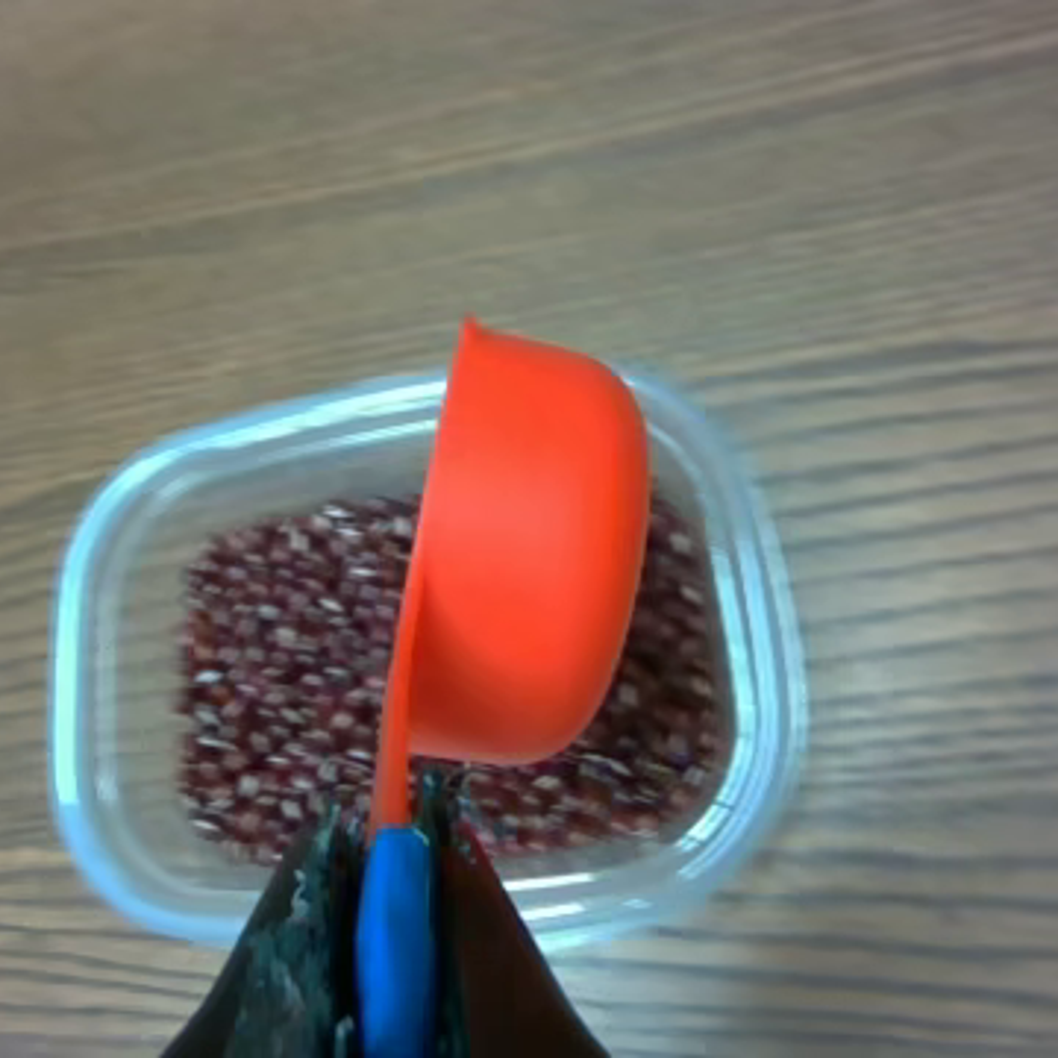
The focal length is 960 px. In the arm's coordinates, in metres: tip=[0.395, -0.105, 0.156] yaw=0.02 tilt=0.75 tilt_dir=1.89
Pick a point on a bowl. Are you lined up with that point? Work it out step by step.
Bowl: pixel (336, 445)
Going straight down, the gripper lands at: (570, 834)
Gap right in the picture ≈ -0.046 m
Gap up in the picture ≈ 0.086 m
Picture right, in the arm's axes = (cos(yaw), sin(yaw)) = (cos(0.02), sin(0.02)) = (1.000, 0.020)
Picture up, in the arm's axes = (-sin(yaw), cos(yaw)) = (-0.020, 1.000)
Move = gap right · picture right + gap up · picture up = -0.046 · (1.000, 0.020) + 0.086 · (-0.020, 1.000) = (-0.048, 0.085) m
Target = tip + move = (0.395, -0.105) + (-0.048, 0.085) = (0.347, -0.020) m
Length of the move = √((-0.048)² + 0.085²) = 0.098 m
Lined up (within 0.02 m)? 0.098 ≥ 0.02, so no
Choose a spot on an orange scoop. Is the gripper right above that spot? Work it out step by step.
Orange scoop: pixel (536, 489)
Going straight down, the gripper lands at: (570, 834)
Gap right in the picture ≈ 0.012 m, ignoring height (the point only appears left of the landing spot because of the viewpoint)
Gap up in the picture ≈ 0.043 m
Picture right, in the arm's axes = (cos(yaw), sin(yaw)) = (cos(0.02), sin(0.02)) = (1.000, 0.020)
Picture up, in the arm's axes = (-sin(yaw), cos(yaw)) = (-0.020, 1.000)
Move = gap right · picture right + gap up · picture up = 0.012 · (1.000, 0.020) + 0.043 · (-0.020, 1.000) = (0.011, 0.043) m
Target = tip + move = (0.395, -0.105) + (0.011, 0.043) = (0.406, -0.062) m
Length of the move = √(0.011² + 0.043²) = 0.044 m
Lined up (within 0.02 m)? 0.044 ≥ 0.02, so no
